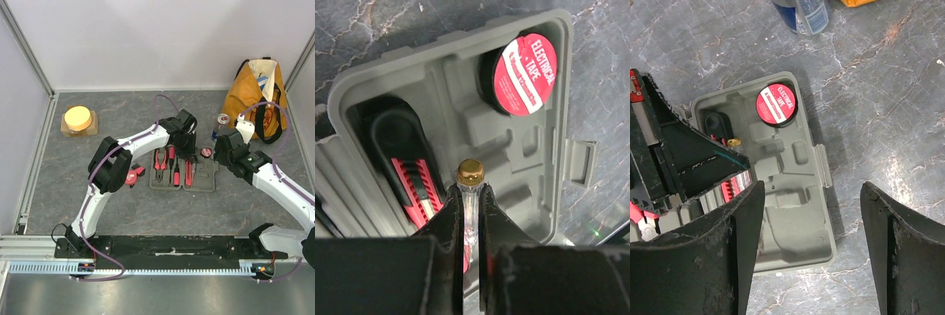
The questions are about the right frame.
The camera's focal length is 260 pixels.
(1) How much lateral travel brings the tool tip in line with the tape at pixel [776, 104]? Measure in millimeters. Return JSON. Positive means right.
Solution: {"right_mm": -36}
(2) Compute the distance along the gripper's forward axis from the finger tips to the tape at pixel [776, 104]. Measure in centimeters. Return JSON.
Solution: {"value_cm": 13.0}
